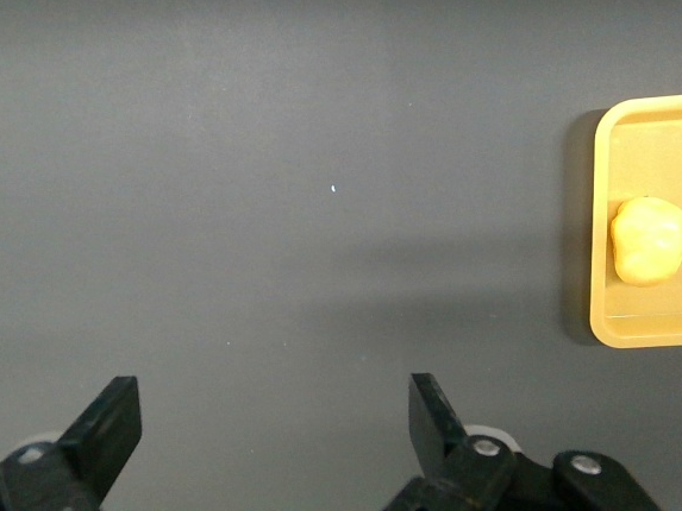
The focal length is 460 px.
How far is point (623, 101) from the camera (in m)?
0.454
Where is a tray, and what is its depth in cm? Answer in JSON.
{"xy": [636, 142], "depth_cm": 48.0}
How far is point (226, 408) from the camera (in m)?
0.557
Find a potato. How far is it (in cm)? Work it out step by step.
Location: (646, 240)
Endpoints: (645, 197), (645, 285)
Apparent span = 285 - 197 = 88 px
Real span ≈ 9.2 cm
Distance from the camera = focal length * real span / apparent span = 460 * 9.2 / 88 = 48.1 cm
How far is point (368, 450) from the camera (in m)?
0.558
